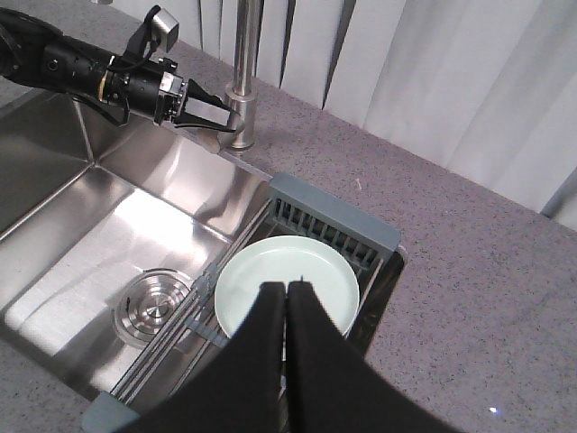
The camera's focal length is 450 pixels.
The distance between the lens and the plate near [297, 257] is 60.6 centimetres.
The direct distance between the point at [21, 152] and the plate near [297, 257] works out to 44.5 centimetres.
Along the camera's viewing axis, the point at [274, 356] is 8.0 centimetres out.
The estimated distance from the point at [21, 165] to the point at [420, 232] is 59.7 centimetres.
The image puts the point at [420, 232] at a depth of 59.9 centimetres.
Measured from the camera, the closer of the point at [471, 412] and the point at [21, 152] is the point at [471, 412].
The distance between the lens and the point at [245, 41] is 53.2 centimetres.
